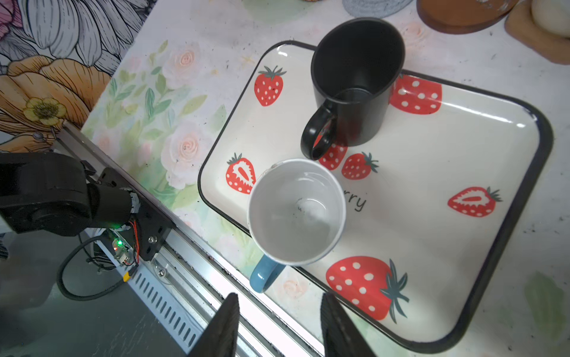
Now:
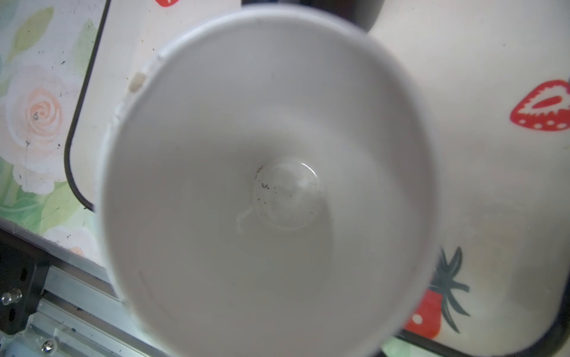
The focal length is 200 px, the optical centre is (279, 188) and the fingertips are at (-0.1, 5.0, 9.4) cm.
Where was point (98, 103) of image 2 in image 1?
[219, 149]
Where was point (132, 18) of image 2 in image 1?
[246, 109]
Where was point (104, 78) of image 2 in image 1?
[226, 136]
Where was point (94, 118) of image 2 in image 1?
[216, 156]
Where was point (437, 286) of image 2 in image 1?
[388, 293]
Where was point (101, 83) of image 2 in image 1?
[223, 139]
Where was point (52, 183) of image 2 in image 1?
[184, 184]
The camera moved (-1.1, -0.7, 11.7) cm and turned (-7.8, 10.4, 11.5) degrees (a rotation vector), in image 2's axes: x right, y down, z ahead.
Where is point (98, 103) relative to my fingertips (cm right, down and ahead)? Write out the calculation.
In image 1: (219, 149)
Lens distortion: small
With the camera's turn undone = (219, 149) rotated by (7.8, -10.4, -11.5) degrees = (163, 134)
Disparity in x = 163 - 98 = 65 px
Pixels from centre = 163 - 279 = -116 px
Depth = (focal length * move right - pixels from centre * move ahead) / disparity = (200 * (-1.1) - (-116) * 11.7) / 65 = (-220 - (-1357.2)) / 65 = 1137.2 / 65 = 17.5 cm
Right of the camera ≈ -15.9 cm
Down from the camera ≈ -7.0 cm
Offset = (right, down, depth) - fingertips = (-15.9, -7.0, 17.5) - (-0.1, 5.0, 9.4) = (-15.8, -12.0, 8.1) cm
Is that point where the fingertips would close? no
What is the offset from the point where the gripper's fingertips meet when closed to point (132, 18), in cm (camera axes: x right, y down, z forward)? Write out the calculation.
In image 1: (246, 109)
Lens distortion: small
With the camera's turn undone = (246, 109) rotated by (7.8, -10.4, -11.5) degrees = (183, 83)
Disparity in y = 83 - 18 = 65 px
Pixels from centre = 83 - 188 = -105 px
Depth = (focal length * move down - pixels from centre * move ahead) / disparity = (200 * (-0.7) - (-105) * 11.7) / 65 = (-140 - (-1228.5)) / 65 = 1088.5 / 65 = 16.7 cm
Right of the camera ≈ -12.2 cm
Down from the camera ≈ -13.3 cm
Offset = (right, down, depth) - fingertips = (-12.2, -13.3, 16.7) - (-0.1, 5.0, 9.4) = (-12.1, -18.3, 7.3) cm
Is that point where the fingertips would close? no
